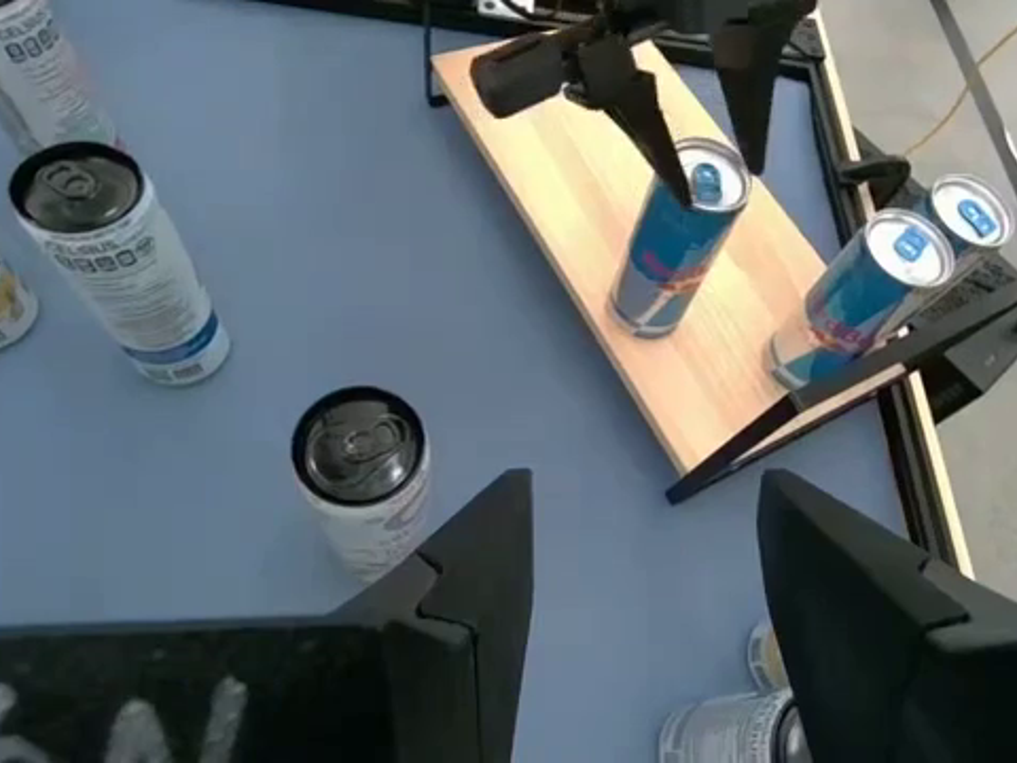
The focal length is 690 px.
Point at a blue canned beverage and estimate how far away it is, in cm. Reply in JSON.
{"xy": [897, 261], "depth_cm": 37.4}
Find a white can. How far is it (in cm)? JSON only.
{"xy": [1, 39], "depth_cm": 36.4}
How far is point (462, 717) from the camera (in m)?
0.065
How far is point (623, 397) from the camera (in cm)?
49.7
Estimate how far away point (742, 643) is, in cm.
43.5
